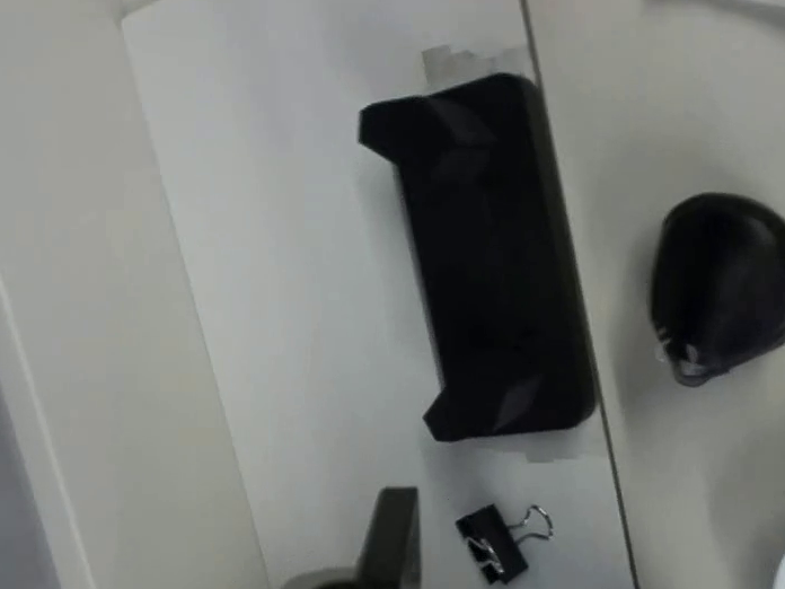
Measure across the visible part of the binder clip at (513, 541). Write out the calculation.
Real span ≈ 3.0 cm
Endpoints: (494, 505), (527, 567)
Span in pixels = √((527 - 494)² + (567 - 505)²) = 70 px
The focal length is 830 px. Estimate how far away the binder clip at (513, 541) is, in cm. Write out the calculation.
Distance = focal length · real span / span in pixels = 830 · 3.0 / 70 = 35.6 cm
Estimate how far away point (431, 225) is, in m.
0.327
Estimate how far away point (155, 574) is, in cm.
37.3
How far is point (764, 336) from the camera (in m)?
0.265
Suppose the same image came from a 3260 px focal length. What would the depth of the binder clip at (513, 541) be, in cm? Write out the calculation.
Distance = focal length · real span / span in pixels = 3260 · 3.0 / 70 = 139.7 cm
